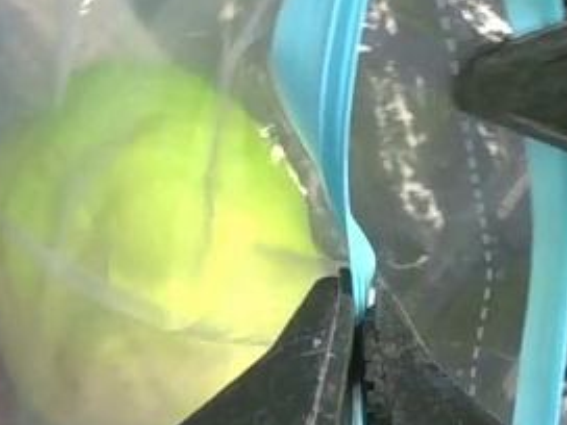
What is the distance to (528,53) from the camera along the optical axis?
0.202 m

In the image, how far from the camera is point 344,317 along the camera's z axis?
12.4 cm

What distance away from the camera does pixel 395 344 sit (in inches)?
4.39

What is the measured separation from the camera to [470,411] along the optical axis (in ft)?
0.293

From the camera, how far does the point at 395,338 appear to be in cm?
11.5

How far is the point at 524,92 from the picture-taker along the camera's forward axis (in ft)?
0.675
